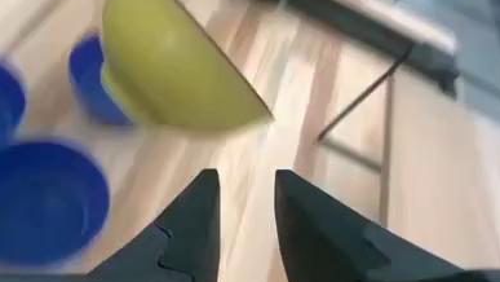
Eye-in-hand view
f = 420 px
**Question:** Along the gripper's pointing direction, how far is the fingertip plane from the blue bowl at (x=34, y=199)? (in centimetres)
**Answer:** about 23.2 centimetres

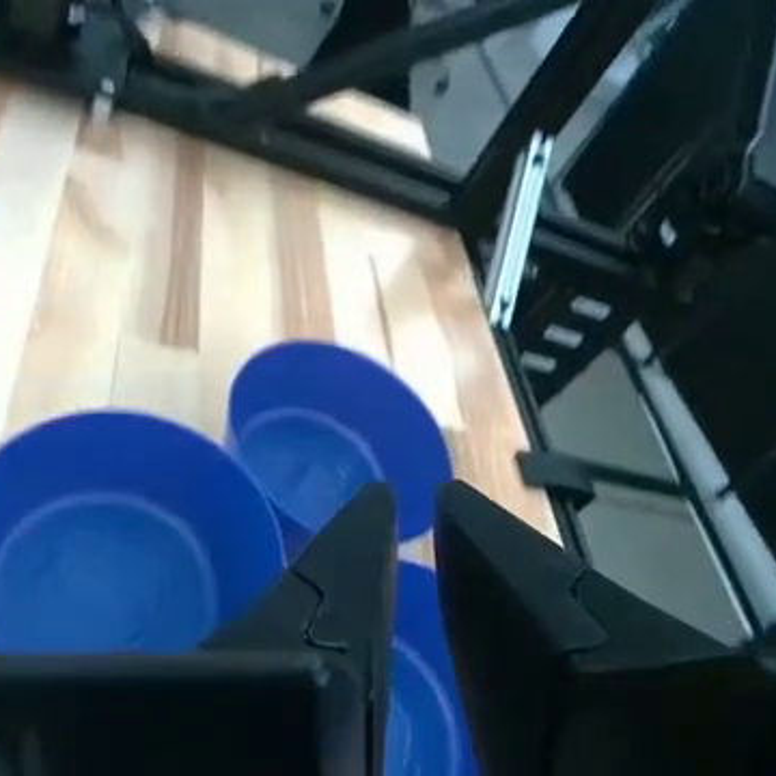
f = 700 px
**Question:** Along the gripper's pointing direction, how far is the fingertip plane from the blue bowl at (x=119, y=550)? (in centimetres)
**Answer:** about 17.0 centimetres

